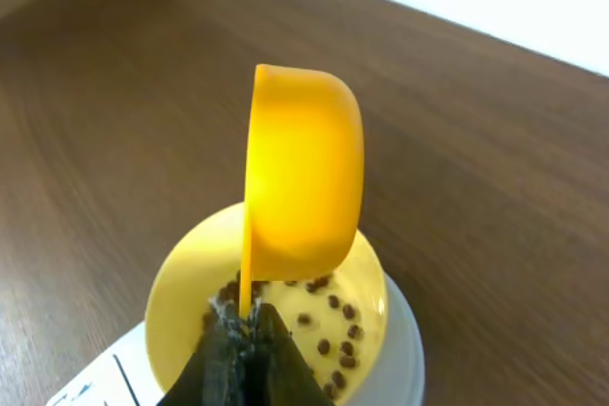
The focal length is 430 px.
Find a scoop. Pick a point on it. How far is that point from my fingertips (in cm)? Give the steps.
Where the fingertips would meet: pixel (252, 324), depth ≈ 9.5 cm
Scoop: pixel (305, 180), depth ≈ 9.8 cm
Forward = object depth − fingertip depth = 9.8 − 9.5 = 0.3 cm
Right of the fingertips ≈ 1.2 cm
Down from the fingertips ≈ -3.1 cm
Distance = √(forward² + right² + down²) = √(0.3² + 1.2² + (-3.1)²) = 3.3 cm
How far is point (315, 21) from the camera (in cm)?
50.9
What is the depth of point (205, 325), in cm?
24.7
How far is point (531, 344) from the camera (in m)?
0.24
